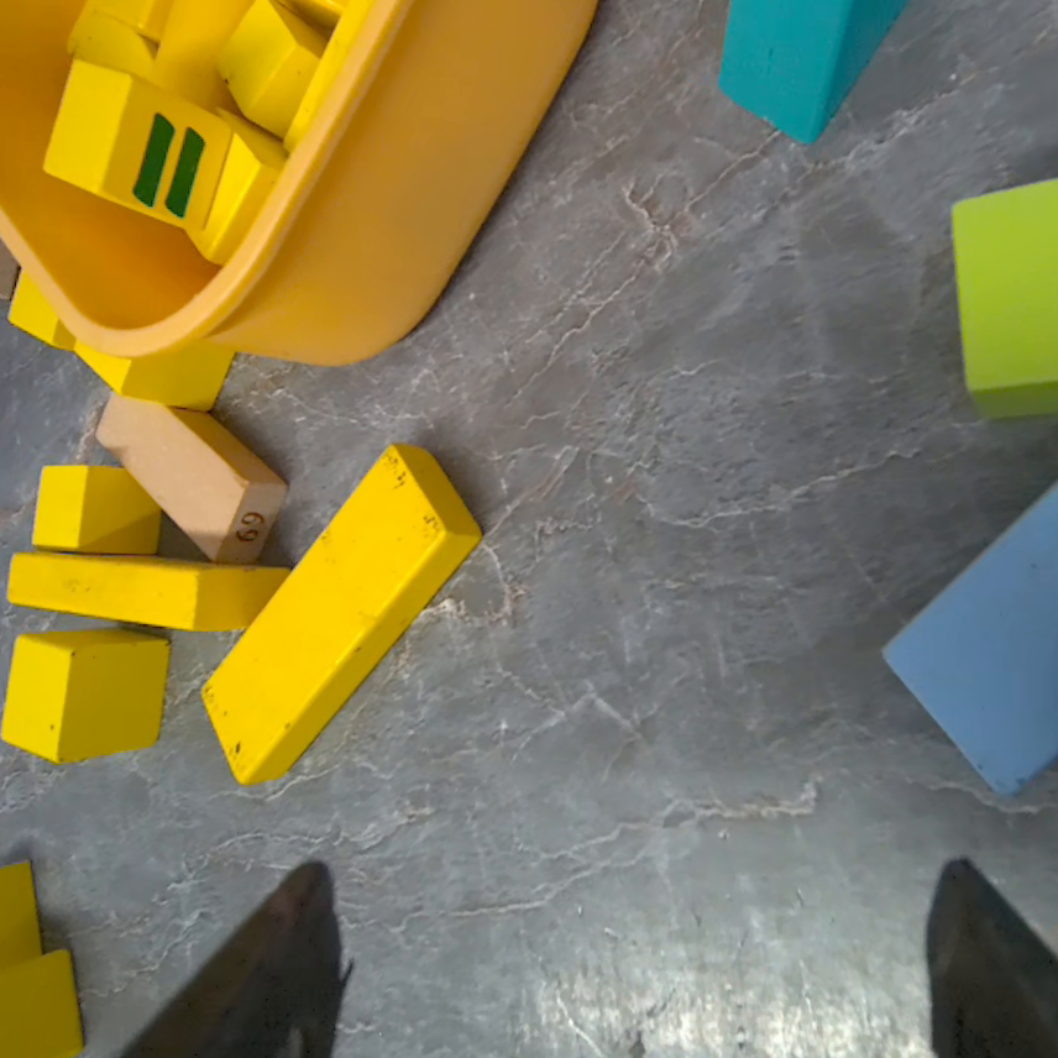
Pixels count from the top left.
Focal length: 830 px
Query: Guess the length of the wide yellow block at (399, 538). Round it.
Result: 4 inches
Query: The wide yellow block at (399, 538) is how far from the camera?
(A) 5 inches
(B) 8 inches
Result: B
